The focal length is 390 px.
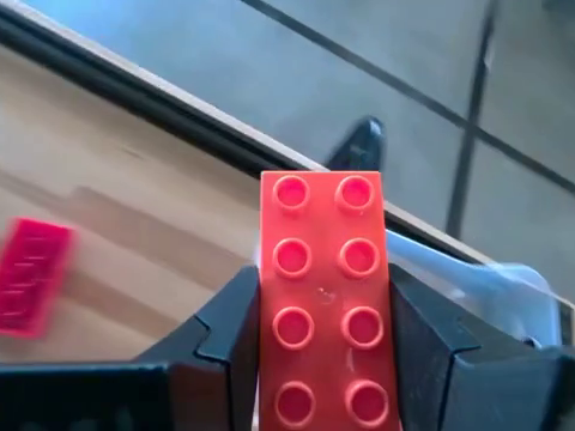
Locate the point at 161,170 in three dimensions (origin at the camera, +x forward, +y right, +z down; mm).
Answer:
(293, -96, -34)

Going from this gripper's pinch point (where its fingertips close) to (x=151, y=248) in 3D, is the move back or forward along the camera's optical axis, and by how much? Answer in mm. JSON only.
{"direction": "forward", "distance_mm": 159}

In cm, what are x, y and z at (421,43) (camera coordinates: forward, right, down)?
(206.5, 71.1, -91.6)

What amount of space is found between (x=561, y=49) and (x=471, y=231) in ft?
6.121

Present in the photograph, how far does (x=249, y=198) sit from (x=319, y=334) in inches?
8.98

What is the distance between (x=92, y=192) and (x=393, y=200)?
4.542 feet

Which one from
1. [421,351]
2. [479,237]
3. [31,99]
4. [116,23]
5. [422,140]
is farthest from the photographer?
[422,140]

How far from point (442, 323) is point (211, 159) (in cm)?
26.5

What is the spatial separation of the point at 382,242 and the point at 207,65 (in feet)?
5.086

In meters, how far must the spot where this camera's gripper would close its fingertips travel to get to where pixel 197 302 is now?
0.175

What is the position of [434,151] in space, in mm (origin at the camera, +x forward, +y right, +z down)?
(1746, 658, -288)

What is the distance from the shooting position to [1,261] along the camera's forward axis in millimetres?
213

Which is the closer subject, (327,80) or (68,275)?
(68,275)

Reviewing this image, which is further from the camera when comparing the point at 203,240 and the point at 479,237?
the point at 479,237

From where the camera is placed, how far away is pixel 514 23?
2.526 meters

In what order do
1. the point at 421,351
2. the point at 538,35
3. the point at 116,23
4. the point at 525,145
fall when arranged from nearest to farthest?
the point at 421,351, the point at 116,23, the point at 525,145, the point at 538,35

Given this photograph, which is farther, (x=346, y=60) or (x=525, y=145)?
(x=525, y=145)

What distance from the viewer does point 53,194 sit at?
0.847 feet

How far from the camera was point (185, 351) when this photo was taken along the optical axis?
61mm

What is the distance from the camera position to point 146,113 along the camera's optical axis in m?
0.303

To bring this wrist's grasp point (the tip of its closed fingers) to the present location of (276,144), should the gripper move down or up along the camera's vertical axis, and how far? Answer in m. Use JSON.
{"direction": "up", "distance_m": 0.079}

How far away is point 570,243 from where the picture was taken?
5.990 feet

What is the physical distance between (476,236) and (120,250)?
1.630m

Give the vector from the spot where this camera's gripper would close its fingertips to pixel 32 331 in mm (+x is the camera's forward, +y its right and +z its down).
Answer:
(99, -149, 45)

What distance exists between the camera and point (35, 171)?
0.260m

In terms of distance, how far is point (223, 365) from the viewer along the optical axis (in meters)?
0.060

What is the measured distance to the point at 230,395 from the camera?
0.066m
